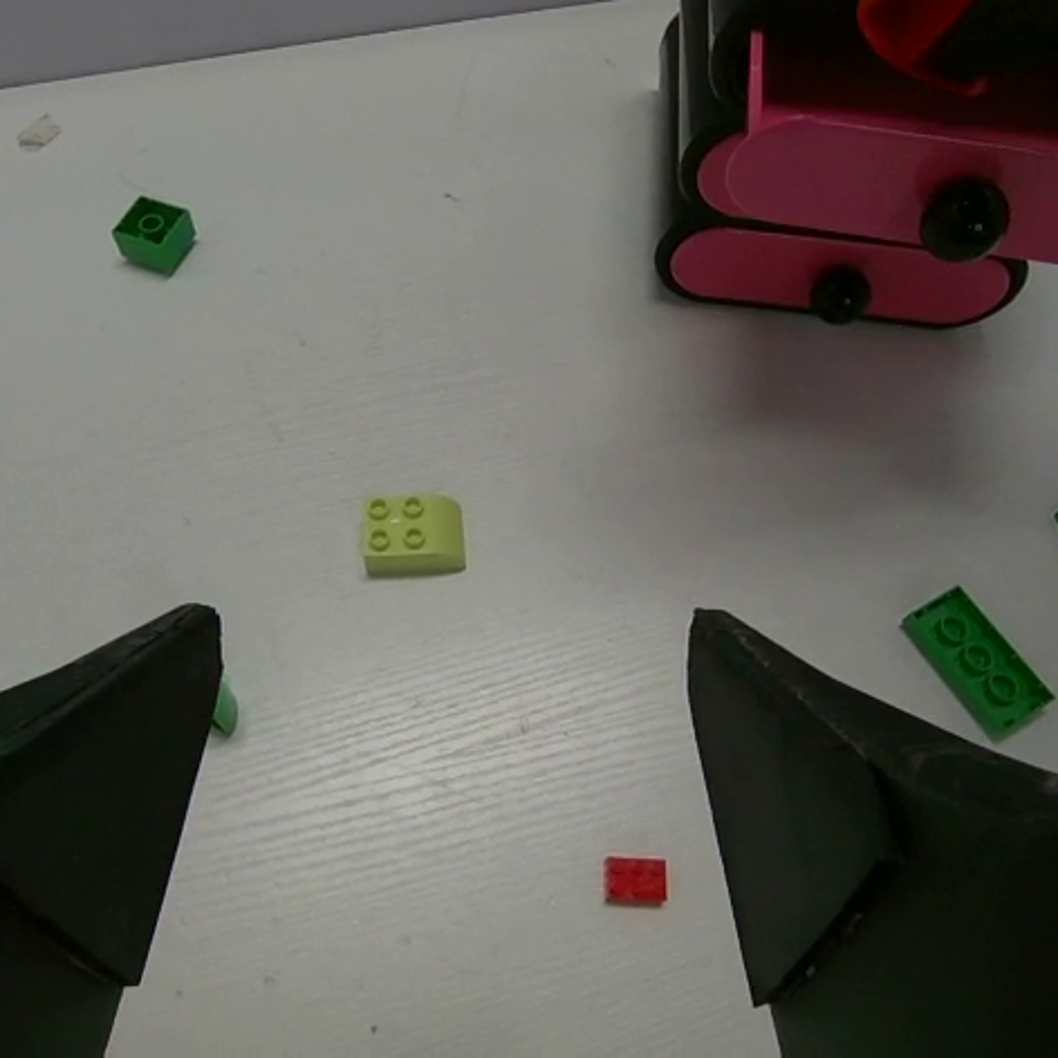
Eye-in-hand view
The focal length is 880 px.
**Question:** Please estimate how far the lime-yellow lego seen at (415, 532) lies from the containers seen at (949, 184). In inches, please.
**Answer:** 10.2

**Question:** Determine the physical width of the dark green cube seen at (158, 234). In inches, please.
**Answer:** 1.6

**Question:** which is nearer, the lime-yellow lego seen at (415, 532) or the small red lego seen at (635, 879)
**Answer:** small red lego

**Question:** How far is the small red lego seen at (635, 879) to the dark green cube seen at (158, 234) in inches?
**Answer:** 16.4

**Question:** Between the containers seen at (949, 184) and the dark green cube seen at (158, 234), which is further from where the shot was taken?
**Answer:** dark green cube

